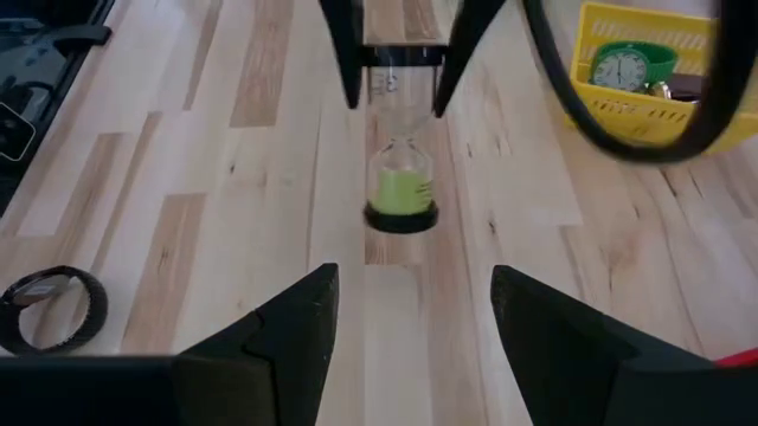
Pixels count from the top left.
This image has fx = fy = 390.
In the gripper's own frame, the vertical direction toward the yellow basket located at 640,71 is up.
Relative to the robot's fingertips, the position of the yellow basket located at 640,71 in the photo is higher.
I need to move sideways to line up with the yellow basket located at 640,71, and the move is 21.0 cm to the right.
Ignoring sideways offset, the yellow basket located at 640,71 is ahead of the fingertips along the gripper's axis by 25.2 cm.
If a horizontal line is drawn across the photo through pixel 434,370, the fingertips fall above it.
